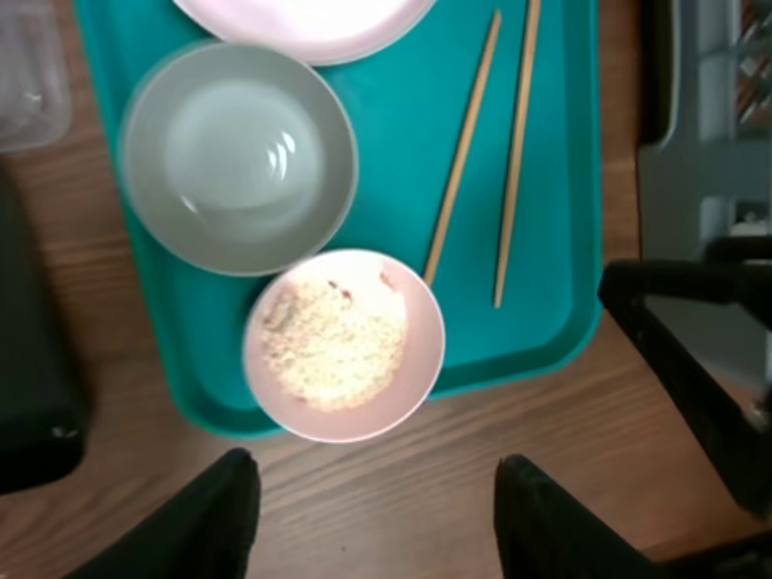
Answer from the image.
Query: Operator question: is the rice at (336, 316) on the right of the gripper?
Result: no
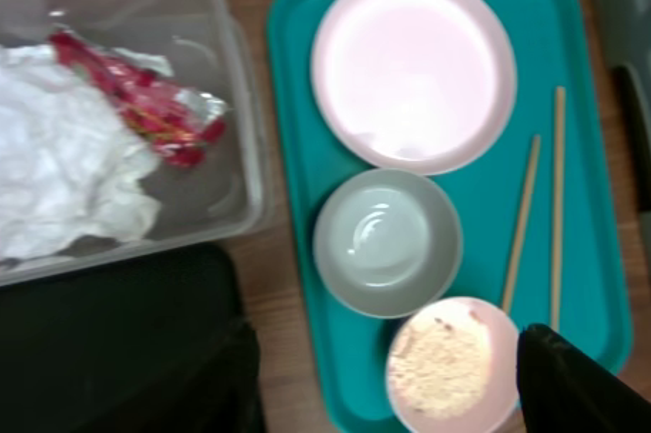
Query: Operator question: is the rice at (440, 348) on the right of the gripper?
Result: yes
